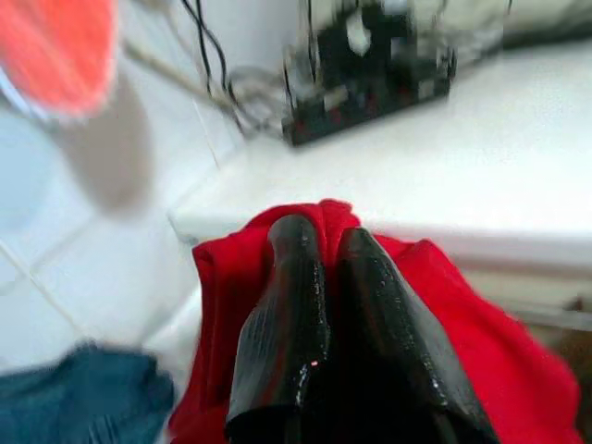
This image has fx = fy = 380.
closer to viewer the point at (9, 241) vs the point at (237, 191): The point at (9, 241)
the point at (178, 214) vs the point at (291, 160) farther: The point at (291, 160)
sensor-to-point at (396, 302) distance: 62 millimeters
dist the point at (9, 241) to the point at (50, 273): 45 millimeters
